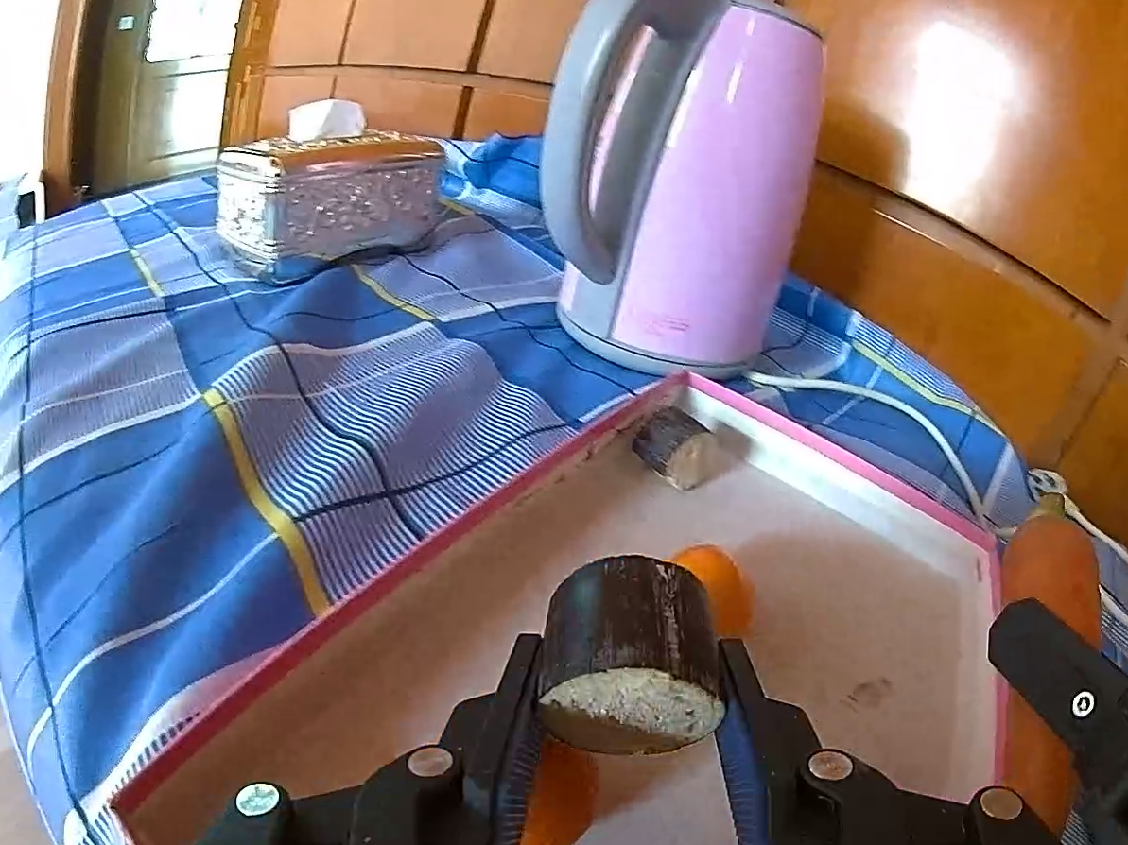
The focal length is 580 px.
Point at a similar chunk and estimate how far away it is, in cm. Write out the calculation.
Pixel: (675, 447)
Endpoints: (644, 419), (710, 475)
Size in pixels = sqrt((710 - 644)^2 + (475 - 419)^2) = 87 px
True size ≈ 3.9 cm
Depth = focal length * true size / size in pixels = 580 * 3.9 / 87 = 26.0 cm
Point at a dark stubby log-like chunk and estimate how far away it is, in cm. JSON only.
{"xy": [628, 655], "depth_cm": 9.3}
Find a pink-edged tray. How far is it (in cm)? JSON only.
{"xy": [831, 456], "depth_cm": 27.9}
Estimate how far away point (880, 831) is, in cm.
6.0
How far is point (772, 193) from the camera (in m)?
0.29
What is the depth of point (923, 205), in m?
0.40
